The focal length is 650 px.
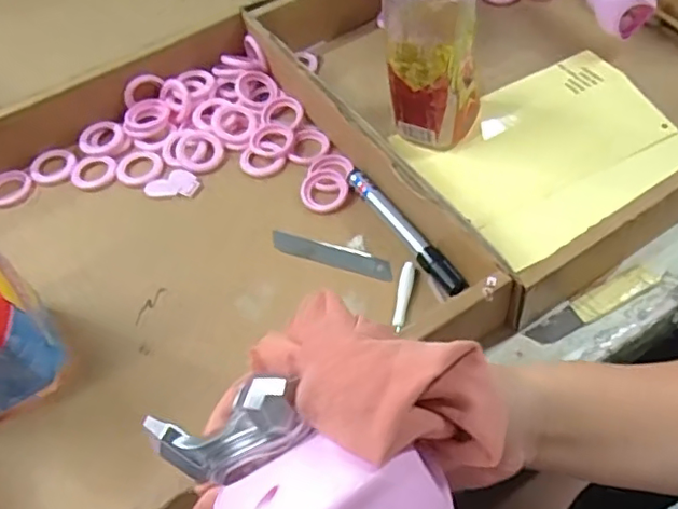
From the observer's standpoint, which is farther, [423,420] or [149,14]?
[149,14]

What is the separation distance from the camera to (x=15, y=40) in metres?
0.73

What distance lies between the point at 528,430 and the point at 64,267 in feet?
1.23

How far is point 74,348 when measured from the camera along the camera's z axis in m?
0.48

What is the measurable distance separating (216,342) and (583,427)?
10.40 inches

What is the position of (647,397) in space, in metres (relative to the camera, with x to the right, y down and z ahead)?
(0.154, 0.071, 0.308)

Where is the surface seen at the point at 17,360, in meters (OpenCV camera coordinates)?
(-0.193, 0.065, 0.418)

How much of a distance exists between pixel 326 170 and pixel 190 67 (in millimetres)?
169

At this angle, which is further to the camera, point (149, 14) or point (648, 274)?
point (149, 14)

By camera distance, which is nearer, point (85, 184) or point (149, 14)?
point (85, 184)

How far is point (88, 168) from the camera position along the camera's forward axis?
0.58 meters

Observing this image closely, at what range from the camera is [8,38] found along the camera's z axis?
2.382 feet

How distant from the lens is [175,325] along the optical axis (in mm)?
476

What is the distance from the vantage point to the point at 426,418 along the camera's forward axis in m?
0.22

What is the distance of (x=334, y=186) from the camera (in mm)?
527

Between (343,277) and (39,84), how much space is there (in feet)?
1.37

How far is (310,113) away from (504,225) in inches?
7.80

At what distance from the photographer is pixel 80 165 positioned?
579mm

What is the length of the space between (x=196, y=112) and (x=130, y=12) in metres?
0.22

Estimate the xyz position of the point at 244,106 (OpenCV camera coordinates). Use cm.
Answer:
(-8.0, -12.8, 58.5)

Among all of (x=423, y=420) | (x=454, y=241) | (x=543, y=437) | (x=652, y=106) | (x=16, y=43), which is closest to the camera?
(x=423, y=420)

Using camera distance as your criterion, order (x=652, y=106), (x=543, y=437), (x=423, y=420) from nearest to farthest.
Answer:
(x=423, y=420)
(x=543, y=437)
(x=652, y=106)

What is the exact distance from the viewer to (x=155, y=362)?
46.3 centimetres
